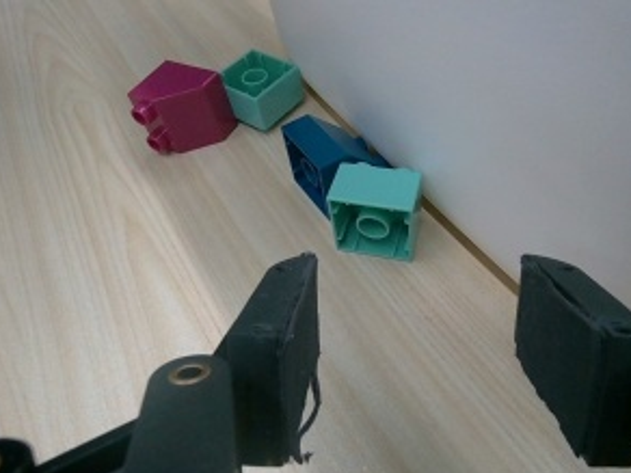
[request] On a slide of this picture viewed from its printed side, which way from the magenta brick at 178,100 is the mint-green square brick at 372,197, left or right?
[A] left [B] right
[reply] B
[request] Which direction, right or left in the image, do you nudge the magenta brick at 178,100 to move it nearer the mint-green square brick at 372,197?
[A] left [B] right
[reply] B
